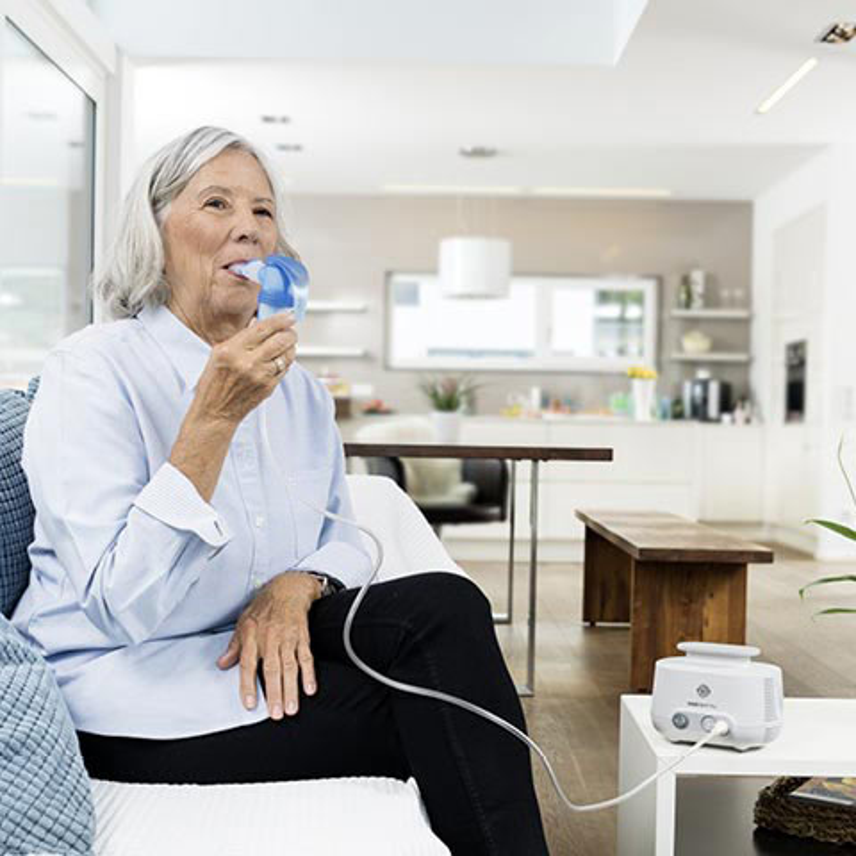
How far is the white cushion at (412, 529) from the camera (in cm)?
236.1
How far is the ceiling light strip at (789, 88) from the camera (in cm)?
583.4
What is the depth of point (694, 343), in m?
8.750
